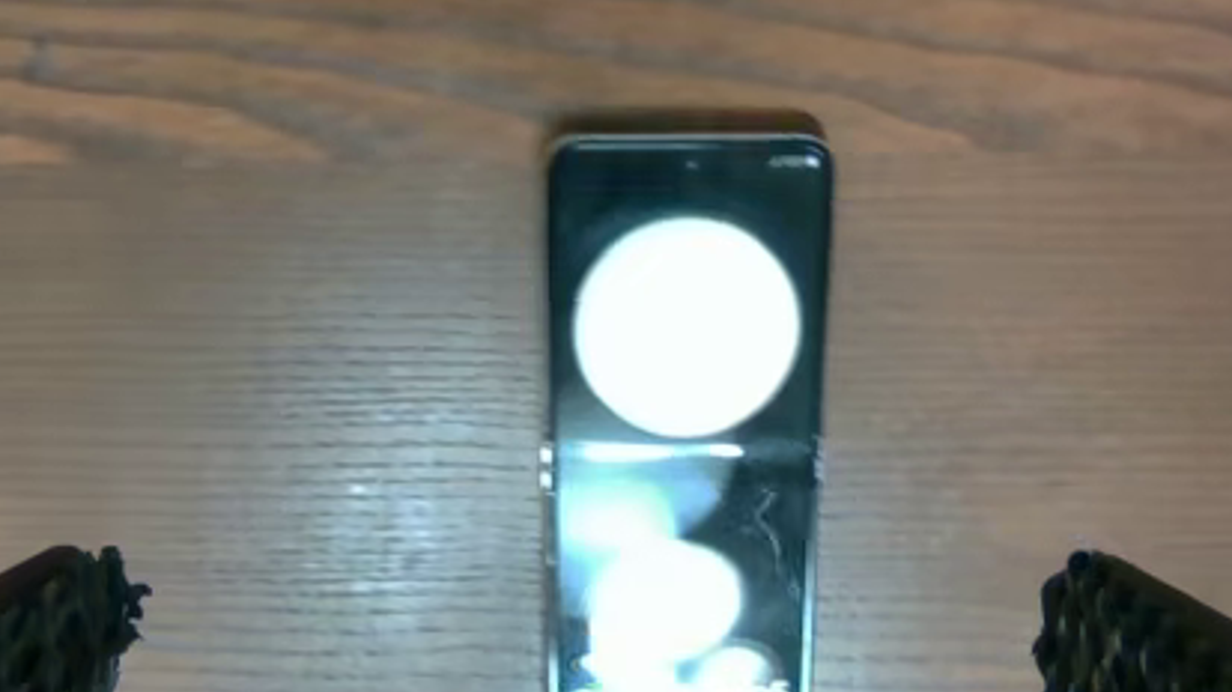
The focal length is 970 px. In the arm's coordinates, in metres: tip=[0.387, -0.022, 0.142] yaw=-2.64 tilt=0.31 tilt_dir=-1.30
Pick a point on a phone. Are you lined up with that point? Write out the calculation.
Phone: at (690, 431)
Going straight down, the gripper lands at: (537, 309)
Error right in the picture ≈ 0.037 m
Error up in the picture ≈ -0.030 m
Picture right, in the arm's axes = (cos(yaw), sin(yaw)) = (cos(-2.64), sin(-2.64)) = (-0.877, -0.481)
Picture up, in the arm's axes = (-sin(yaw), cos(yaw)) = (0.481, -0.877)
Move = error right × picture right + error up × picture up = 0.037 × (-0.877, -0.481) + (-0.030) × (0.481, -0.877) = (-0.047, 0.009) m
Target = tip + move = (0.387, -0.022) + (-0.047, 0.009) = (0.340, -0.013) m
Distance to move = √((-0.047)² + 0.009²) = 0.048 m
Lined up (within 0.02 m)? 0.048 ≥ 0.02, so no
